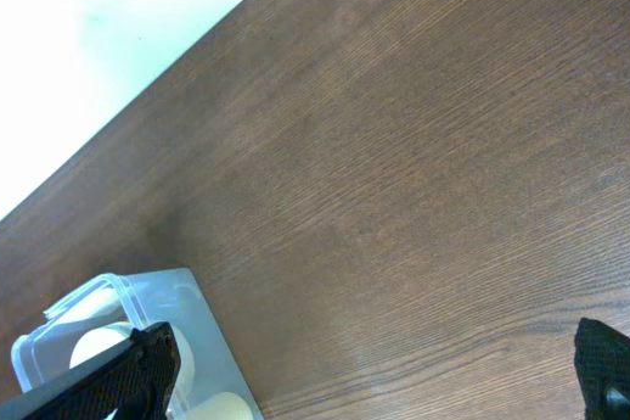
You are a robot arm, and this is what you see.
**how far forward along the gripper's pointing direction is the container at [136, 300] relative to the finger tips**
roughly 8.5 inches

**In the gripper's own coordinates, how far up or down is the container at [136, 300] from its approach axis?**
down: 6.4 inches

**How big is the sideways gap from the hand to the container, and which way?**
left: 8.4 inches

